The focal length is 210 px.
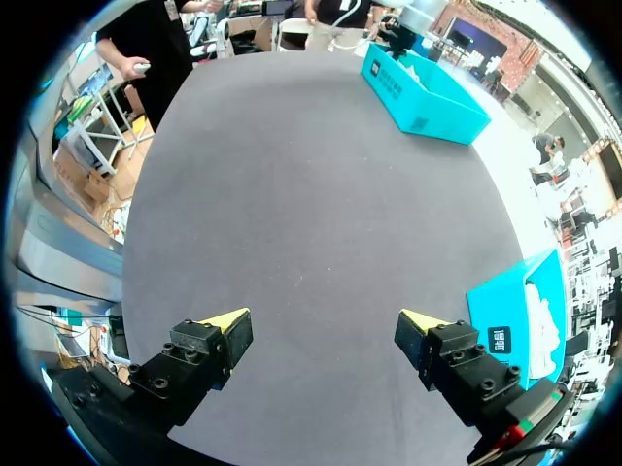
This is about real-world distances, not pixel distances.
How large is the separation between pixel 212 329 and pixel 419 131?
0.577 metres

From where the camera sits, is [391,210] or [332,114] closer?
[391,210]

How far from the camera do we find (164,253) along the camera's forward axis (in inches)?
10.33

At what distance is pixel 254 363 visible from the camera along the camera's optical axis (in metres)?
0.237

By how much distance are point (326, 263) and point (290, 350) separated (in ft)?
0.459

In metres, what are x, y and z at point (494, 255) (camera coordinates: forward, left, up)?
(0.373, -0.413, -0.042)

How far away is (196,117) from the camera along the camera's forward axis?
372mm

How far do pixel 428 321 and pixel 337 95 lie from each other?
0.583 meters

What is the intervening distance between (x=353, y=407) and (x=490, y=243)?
46.5cm

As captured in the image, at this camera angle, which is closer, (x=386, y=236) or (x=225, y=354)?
(x=225, y=354)

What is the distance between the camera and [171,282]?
25.0 cm

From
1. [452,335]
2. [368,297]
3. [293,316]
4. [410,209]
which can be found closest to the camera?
[452,335]

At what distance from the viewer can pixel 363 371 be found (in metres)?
0.256

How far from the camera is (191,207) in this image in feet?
0.977

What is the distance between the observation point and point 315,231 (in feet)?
1.047

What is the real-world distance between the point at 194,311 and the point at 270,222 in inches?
7.23

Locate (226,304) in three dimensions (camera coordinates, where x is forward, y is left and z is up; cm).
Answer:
(25.9, 14.1, -9.4)

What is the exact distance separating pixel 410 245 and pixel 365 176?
0.154 meters

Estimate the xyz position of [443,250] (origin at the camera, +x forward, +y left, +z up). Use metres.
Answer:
(0.348, -0.229, -0.024)

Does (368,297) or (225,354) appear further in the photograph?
(368,297)

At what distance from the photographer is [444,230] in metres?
0.364

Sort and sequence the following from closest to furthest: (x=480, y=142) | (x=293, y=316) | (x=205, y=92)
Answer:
1. (x=293, y=316)
2. (x=205, y=92)
3. (x=480, y=142)

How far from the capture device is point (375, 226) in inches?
13.38
